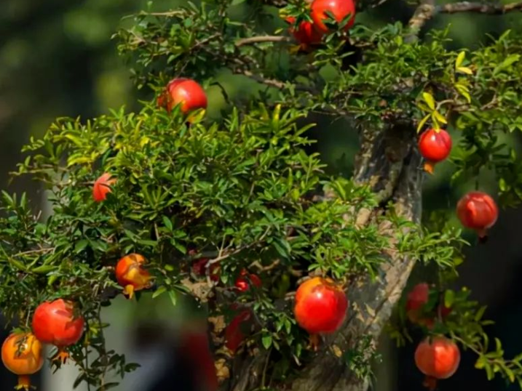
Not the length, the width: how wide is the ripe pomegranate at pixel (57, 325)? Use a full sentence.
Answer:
The real width of the ripe pomegranate at pixel (57, 325) is roughly 4 cm.
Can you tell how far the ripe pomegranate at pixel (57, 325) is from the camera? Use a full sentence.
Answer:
The camera sees the ripe pomegranate at pixel (57, 325) at a depth of 138 cm.
